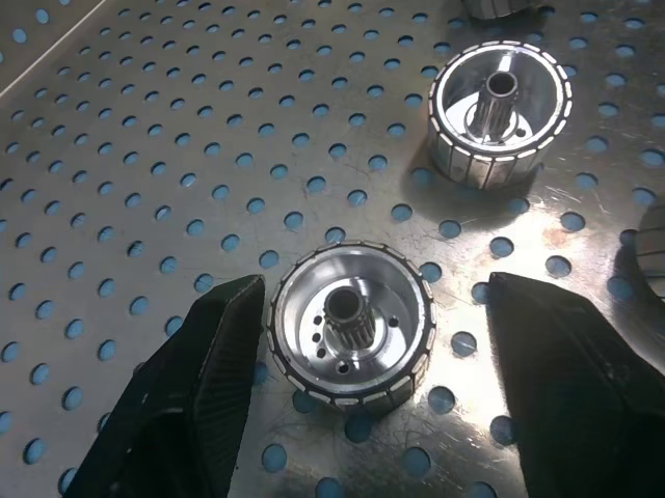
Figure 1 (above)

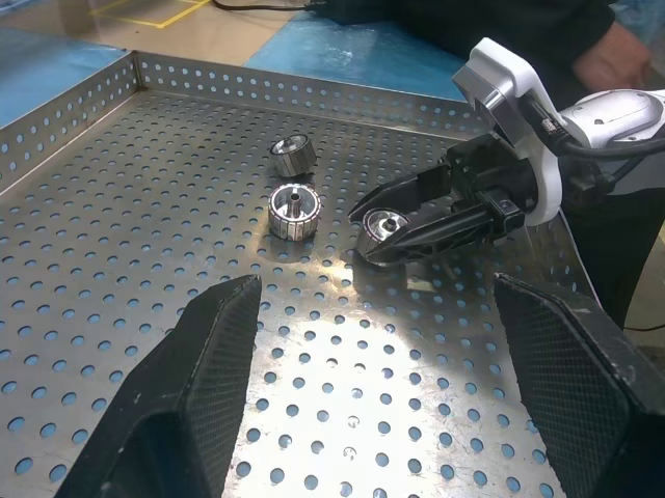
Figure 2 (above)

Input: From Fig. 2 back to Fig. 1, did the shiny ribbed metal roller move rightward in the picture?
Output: yes
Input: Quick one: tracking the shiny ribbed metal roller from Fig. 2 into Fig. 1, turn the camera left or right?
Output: right
